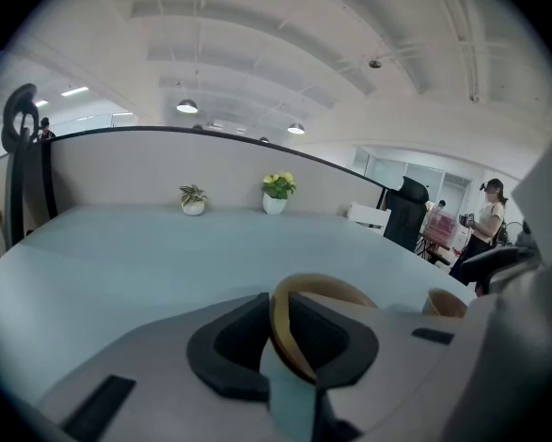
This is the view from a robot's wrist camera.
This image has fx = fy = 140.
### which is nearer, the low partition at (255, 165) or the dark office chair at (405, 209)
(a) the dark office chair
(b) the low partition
(b) the low partition

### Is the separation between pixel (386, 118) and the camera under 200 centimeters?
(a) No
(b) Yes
(a) No

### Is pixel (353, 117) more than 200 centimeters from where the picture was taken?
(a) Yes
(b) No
(a) Yes

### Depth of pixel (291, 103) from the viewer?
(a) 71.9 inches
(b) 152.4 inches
(b) 152.4 inches

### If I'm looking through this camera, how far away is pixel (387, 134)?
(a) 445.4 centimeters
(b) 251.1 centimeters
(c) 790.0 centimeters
(b) 251.1 centimeters

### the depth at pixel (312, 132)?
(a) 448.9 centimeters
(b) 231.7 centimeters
(a) 448.9 centimeters

